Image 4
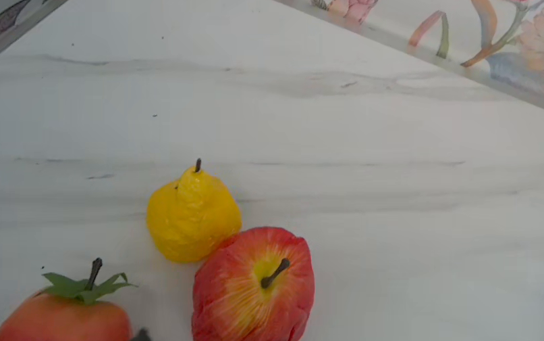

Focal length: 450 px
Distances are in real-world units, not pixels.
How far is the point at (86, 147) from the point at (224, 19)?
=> 7.0 inches
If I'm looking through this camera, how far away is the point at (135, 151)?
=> 14.6 inches
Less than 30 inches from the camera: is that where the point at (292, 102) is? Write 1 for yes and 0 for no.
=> 1
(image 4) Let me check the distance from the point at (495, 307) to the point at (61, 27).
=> 16.3 inches
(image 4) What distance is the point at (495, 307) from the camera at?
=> 12.9 inches
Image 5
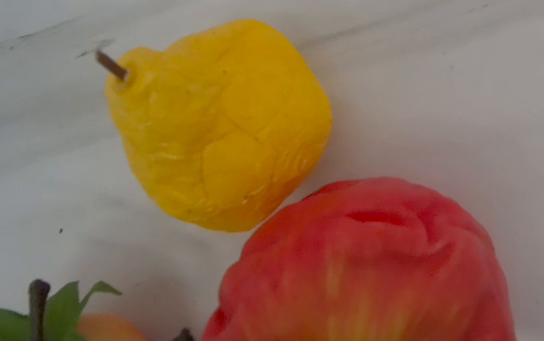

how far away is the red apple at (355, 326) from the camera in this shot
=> 3.1 inches
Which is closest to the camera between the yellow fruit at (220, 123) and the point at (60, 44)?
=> The yellow fruit at (220, 123)
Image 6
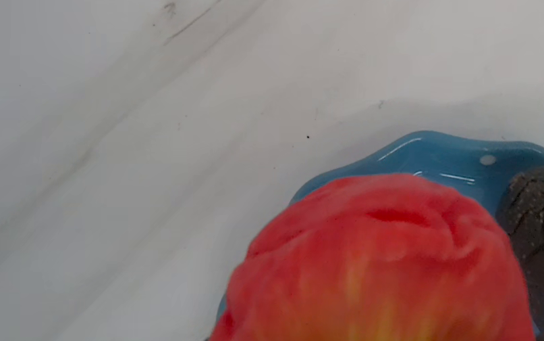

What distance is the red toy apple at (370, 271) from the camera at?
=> 2.8 inches
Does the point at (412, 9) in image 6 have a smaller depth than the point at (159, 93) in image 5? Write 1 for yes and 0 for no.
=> 0
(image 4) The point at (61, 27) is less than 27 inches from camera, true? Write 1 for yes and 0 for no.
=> 1
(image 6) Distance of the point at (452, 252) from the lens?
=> 2.8 inches
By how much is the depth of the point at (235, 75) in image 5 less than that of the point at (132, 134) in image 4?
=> 10.3 inches
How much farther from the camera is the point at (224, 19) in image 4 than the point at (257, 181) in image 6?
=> 9.6 inches
